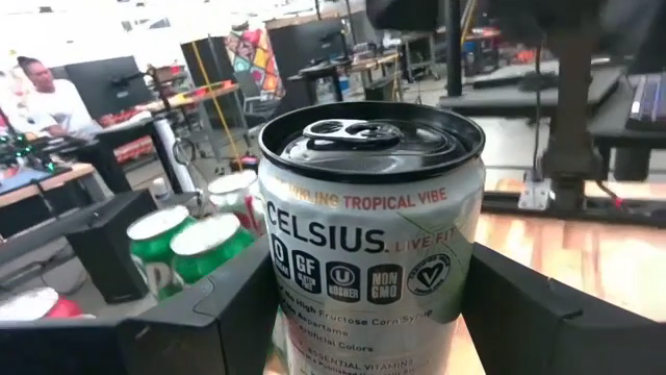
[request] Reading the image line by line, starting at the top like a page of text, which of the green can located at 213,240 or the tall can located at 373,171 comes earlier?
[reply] The tall can.
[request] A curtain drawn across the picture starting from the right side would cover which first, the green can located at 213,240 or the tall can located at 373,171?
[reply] The tall can.
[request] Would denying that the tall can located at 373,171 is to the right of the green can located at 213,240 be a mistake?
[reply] Yes.
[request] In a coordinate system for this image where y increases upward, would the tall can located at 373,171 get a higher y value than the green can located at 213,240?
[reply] Yes.
